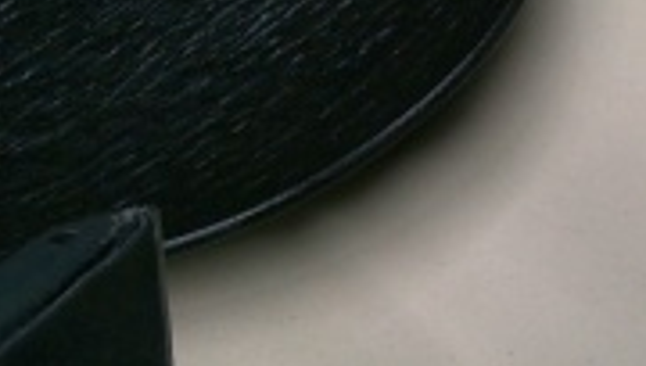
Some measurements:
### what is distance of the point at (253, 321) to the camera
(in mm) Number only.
168

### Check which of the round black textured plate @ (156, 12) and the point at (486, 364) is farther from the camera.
round black textured plate @ (156, 12)

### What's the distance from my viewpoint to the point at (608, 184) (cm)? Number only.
15.9

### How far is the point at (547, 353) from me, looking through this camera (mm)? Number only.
140

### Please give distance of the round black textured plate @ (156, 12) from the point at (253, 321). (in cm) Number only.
10.4

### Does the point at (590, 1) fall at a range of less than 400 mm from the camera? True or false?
true

